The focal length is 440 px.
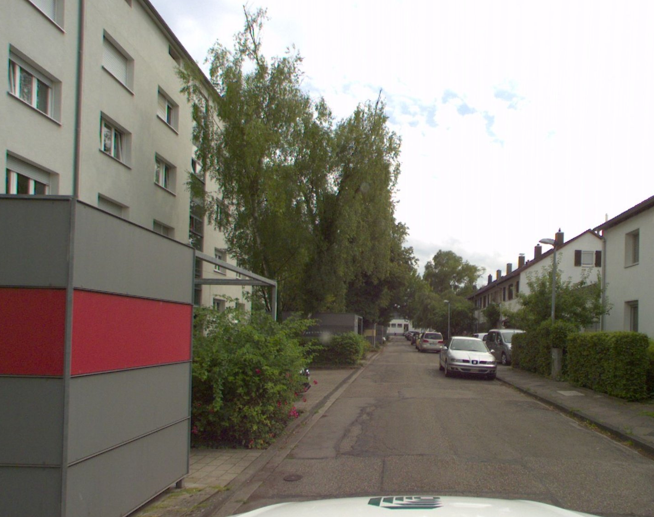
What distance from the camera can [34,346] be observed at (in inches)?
121

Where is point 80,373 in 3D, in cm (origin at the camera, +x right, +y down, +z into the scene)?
(-155, 75, 304)

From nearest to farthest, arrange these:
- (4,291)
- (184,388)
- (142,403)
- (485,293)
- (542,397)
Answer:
(4,291), (142,403), (184,388), (542,397), (485,293)

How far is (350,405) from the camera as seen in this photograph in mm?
8965

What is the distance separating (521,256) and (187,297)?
45405mm

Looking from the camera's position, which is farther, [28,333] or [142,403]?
[142,403]

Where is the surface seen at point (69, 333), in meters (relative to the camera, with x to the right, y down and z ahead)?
(-1.56, 0.49, 2.99)

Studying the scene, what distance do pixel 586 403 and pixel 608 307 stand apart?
8.14 m

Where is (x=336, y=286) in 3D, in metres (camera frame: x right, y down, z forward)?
(0.51, 1.15, 18.06)

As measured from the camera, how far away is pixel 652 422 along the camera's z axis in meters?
6.33

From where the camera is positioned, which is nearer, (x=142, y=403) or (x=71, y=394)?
(x=71, y=394)

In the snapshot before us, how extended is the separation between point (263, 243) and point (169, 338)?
596 inches

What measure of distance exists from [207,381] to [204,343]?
93cm

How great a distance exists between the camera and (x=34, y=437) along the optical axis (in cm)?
296

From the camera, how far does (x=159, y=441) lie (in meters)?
3.87

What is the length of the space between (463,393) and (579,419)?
3350 millimetres

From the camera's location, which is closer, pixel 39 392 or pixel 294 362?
pixel 39 392

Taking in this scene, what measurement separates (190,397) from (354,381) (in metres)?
9.53

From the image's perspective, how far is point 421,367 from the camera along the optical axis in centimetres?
1780

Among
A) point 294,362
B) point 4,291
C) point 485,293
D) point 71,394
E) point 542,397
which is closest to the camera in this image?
point 71,394

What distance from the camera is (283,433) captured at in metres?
6.25

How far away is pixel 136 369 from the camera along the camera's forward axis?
367 centimetres

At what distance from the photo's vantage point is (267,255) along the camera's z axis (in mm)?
19546
